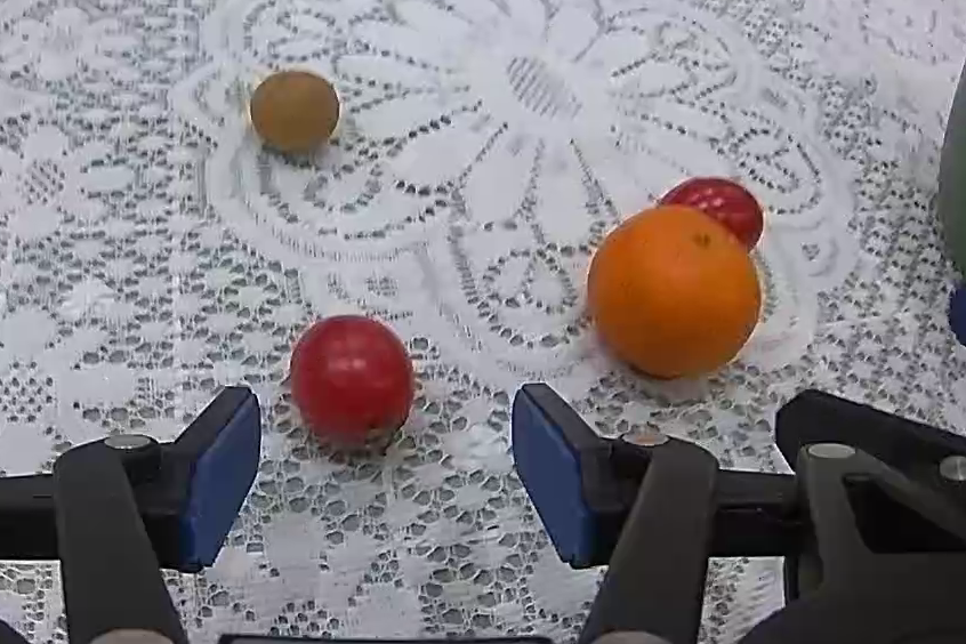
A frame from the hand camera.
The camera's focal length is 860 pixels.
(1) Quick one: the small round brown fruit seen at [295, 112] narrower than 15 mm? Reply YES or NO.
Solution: NO.
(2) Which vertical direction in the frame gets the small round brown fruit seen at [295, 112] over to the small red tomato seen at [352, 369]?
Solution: Down.
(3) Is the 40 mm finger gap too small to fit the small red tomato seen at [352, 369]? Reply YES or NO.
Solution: NO.
